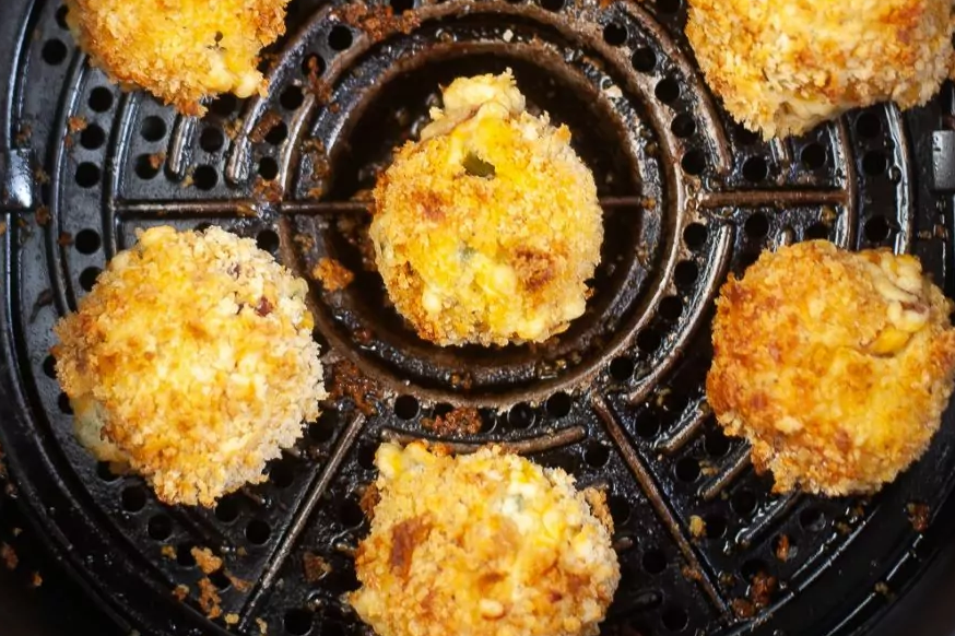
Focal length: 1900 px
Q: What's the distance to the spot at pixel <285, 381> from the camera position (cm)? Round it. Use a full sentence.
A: Along the camera's viewing axis, the spot at pixel <285, 381> is 32 centimetres out.
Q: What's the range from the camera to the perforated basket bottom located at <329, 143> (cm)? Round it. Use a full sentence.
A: From where the picture was taken, the perforated basket bottom located at <329, 143> is about 34 centimetres away.
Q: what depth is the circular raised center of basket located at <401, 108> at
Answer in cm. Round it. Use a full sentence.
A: The camera sees the circular raised center of basket located at <401, 108> at a depth of 35 centimetres.
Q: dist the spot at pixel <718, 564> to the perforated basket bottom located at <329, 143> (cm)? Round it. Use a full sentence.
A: The direct distance between the spot at pixel <718, 564> and the perforated basket bottom located at <329, 143> works out to 10 centimetres.
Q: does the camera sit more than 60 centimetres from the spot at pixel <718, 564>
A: No.
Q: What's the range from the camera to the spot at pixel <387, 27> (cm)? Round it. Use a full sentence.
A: The spot at pixel <387, 27> has a depth from the camera of 34 centimetres.
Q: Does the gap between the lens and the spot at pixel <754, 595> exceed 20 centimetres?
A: Yes.
